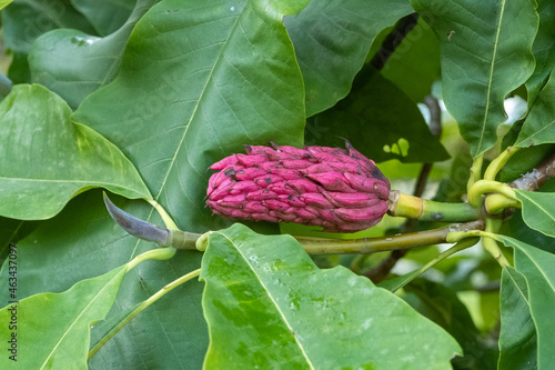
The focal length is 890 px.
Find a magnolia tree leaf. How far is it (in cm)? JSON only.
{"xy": [306, 312], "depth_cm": 41.9}
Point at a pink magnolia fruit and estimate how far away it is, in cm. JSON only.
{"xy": [300, 188], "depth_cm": 49.6}
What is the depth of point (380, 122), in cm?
69.8
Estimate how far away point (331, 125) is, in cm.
67.9
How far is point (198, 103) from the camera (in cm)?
55.0
